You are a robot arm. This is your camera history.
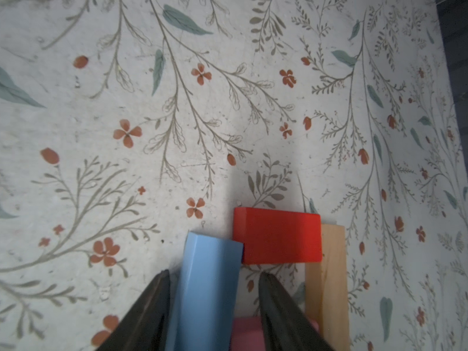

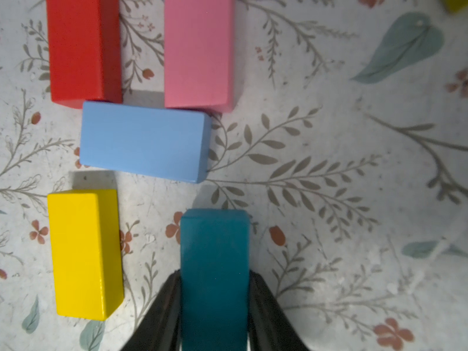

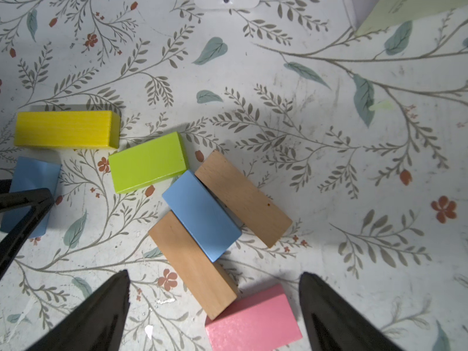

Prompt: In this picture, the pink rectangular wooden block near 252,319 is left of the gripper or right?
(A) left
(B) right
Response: B

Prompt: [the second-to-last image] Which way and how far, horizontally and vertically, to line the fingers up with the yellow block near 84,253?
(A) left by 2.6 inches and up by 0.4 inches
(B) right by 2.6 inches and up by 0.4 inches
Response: A

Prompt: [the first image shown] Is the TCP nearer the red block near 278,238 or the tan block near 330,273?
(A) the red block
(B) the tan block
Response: A

